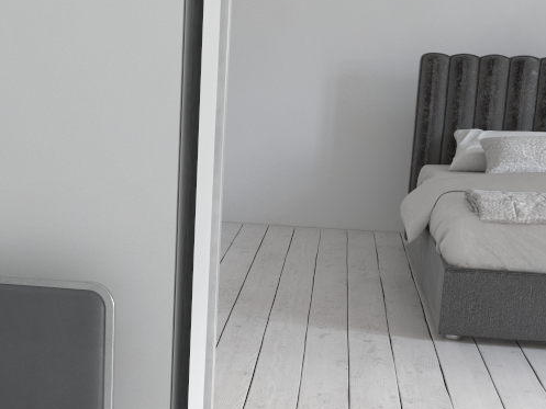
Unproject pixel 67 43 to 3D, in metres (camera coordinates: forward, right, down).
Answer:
(1.56, -0.33, -0.26)

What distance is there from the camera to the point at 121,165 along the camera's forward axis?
159 centimetres

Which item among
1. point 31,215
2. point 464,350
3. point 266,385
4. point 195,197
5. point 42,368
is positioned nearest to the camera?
point 42,368

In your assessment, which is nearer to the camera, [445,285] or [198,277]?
[198,277]

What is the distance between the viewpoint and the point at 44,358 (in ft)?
4.91

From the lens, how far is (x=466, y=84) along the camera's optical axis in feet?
19.5

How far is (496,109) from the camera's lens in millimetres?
5954

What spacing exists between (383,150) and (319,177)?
45cm

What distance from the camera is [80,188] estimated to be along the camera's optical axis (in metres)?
1.60

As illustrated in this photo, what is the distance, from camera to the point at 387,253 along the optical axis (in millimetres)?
5884

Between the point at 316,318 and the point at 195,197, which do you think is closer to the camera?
the point at 195,197

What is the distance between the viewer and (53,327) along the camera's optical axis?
1501 mm

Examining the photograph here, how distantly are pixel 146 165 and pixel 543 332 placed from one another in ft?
9.39

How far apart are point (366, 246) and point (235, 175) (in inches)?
43.1

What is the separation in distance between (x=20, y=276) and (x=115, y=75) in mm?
358

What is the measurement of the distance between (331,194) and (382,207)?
0.35 meters

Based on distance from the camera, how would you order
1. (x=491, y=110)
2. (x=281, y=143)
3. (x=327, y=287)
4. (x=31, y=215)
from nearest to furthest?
1. (x=31, y=215)
2. (x=327, y=287)
3. (x=491, y=110)
4. (x=281, y=143)

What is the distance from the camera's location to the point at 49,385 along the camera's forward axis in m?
1.49

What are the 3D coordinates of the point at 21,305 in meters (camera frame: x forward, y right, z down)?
(1.51, -0.40, 0.16)

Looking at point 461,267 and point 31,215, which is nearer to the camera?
point 31,215

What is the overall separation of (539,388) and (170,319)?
2.33 meters

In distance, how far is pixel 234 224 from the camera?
21.7 ft

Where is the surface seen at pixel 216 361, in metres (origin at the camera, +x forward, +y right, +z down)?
(3.67, -0.21, 0.60)
